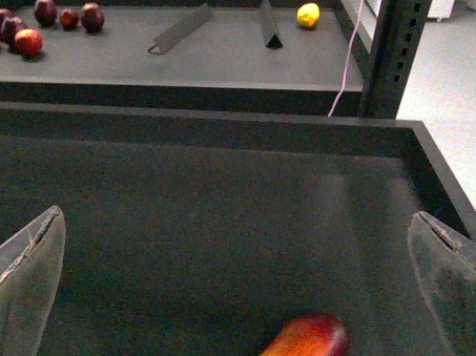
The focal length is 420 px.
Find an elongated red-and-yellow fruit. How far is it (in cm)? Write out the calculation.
Pixel: (301, 350)
Endpoints: (268, 346), (349, 346)
Span in the image = 349 - 268 = 81 px
Physical span ≈ 8.6 cm
Depth = focal length × physical span / span in the image = 420 × 8.6 / 81 = 44.6 cm
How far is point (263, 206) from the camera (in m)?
0.685
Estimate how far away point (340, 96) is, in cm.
84.1
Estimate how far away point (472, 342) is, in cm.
8.0
